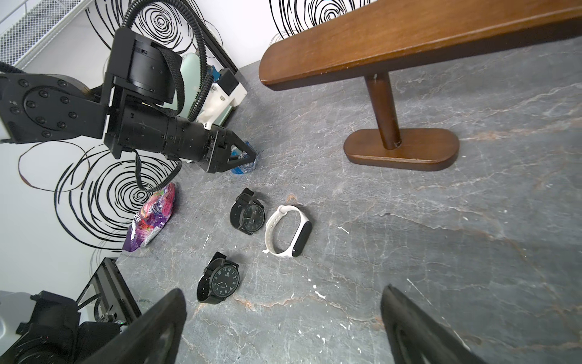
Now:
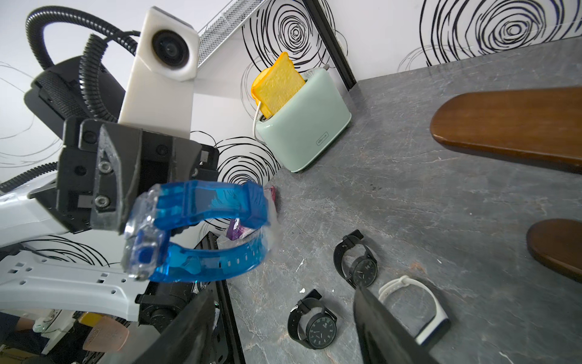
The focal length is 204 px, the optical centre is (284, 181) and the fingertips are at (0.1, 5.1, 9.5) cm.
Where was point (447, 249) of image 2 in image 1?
[308, 176]
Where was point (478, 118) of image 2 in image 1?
[280, 59]
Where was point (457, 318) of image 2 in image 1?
[316, 219]
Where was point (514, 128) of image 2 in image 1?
[295, 61]
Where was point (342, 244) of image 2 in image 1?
[237, 205]
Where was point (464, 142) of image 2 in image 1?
[275, 78]
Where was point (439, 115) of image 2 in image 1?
[261, 64]
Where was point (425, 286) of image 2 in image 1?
[295, 207]
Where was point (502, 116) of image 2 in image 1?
[290, 54]
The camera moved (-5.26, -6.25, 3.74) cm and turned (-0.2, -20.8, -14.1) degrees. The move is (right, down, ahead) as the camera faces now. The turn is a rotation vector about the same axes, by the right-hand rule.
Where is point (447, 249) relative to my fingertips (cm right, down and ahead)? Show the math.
Match in image 1: (308, 176)
Lens distortion: small, but non-square pixels can throw off triangulation
Depth ≈ 24.9 cm
Right of the camera ≈ 20.0 cm
Down from the camera ≈ 7.8 cm
From the fingertips = (right, down, depth) − fingertips = (20.0, 7.8, 24.9) − (0.1, 5.1, 9.5) = (19.9, 2.7, 15.4) cm
Between the fingers? no
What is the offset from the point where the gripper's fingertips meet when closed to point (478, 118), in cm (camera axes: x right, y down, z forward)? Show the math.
Match in image 1: (280, 59)
Lens distortion: small
Corrected for the turn = (280, 59) rotated by (0.2, 20.8, 14.1) degrees = (390, 59)
Parallax in x = 390 − 478 = -88 px
Pixels from centre = 390 − 284 = 106 px
Depth = (focal length × move right − pixels from centre × move ahead) ÷ parallax = (204 × (-5.26) − 106 × 3.74) ÷ (-88) = (-1073.04 − 396.44) ÷ (-88) = -1469.48 ÷ (-88) = 16.7 cm
Right of the camera ≈ 15.9 cm
Down from the camera ≈ -4.8 cm
From the fingertips = (right, down, depth) − fingertips = (15.9, -4.8, 16.7) − (0.1, 5.1, 9.5) = (15.8, -9.9, 7.2) cm
Between the fingers? no
